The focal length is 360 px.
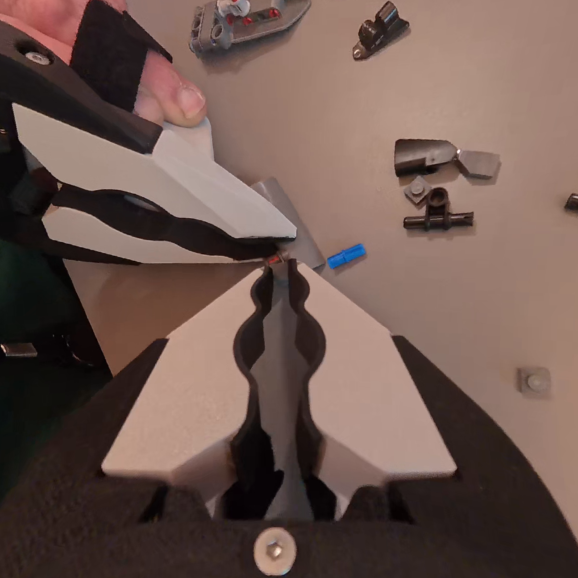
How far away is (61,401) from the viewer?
0.201 m

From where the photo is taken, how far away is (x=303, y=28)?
0.182 m

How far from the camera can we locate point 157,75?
0.137m

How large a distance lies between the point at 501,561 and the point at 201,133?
0.160 m

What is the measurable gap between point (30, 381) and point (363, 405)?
0.662 ft

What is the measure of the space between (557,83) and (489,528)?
143 mm

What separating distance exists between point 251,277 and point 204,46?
148mm

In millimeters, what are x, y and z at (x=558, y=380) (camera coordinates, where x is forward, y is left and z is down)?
(116, -86, 30)

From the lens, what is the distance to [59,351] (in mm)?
209

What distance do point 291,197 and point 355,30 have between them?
0.079 meters

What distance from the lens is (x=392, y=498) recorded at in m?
0.060

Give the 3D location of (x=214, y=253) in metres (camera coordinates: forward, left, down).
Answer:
(0.154, 0.032, -0.015)

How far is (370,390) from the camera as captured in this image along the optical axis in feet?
0.259

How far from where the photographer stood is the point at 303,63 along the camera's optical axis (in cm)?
17.9

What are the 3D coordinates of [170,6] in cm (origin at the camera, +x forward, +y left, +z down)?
(23.2, 7.5, -17.7)

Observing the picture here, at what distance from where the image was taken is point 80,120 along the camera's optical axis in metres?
0.109

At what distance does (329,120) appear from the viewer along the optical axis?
168 millimetres

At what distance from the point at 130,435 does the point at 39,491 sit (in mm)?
16
